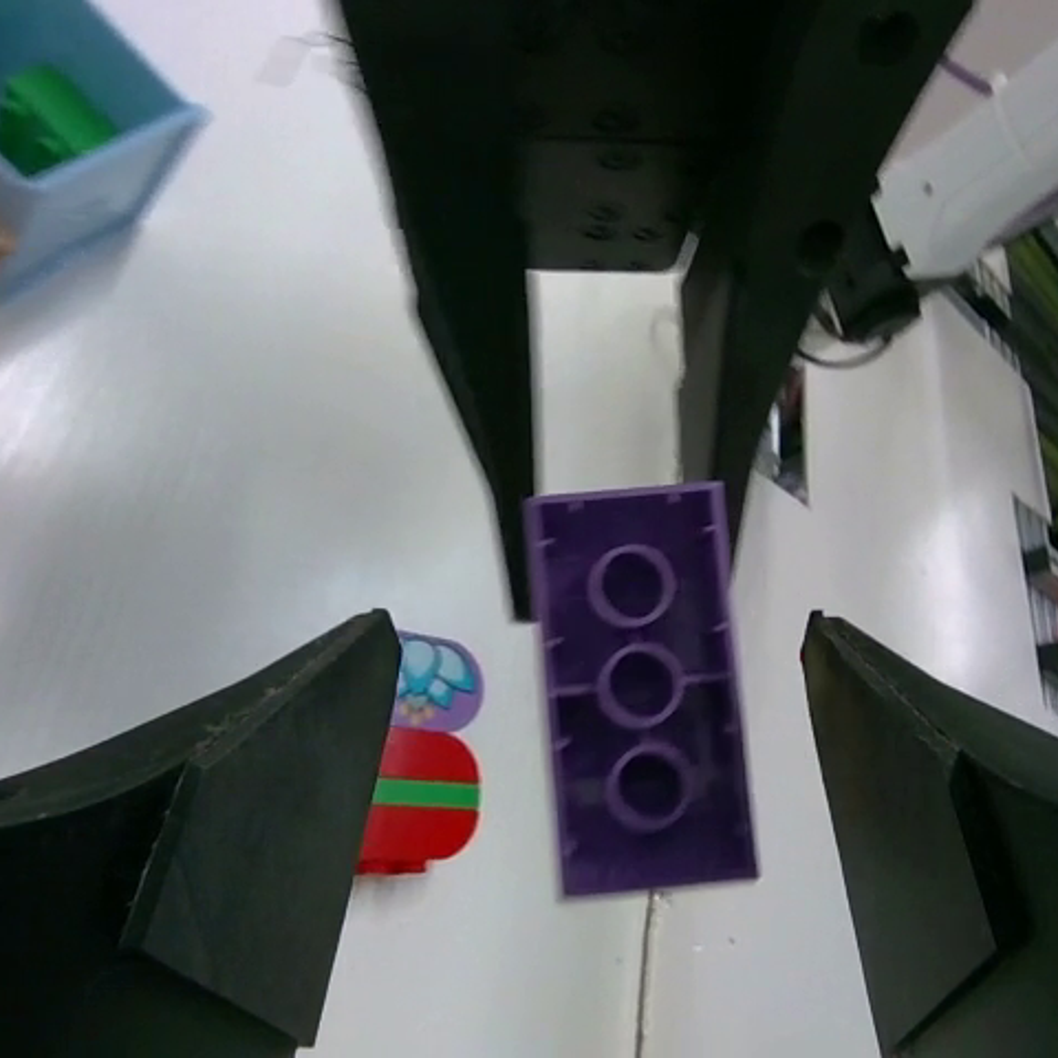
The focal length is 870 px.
measured depth of the light blue plastic bin seen at (91, 197): 28.5cm
object width the purple rectangular plastic brick seen at (631, 605): 3.1cm
physical length of the purple rectangular plastic brick seen at (631, 605): 6.4cm
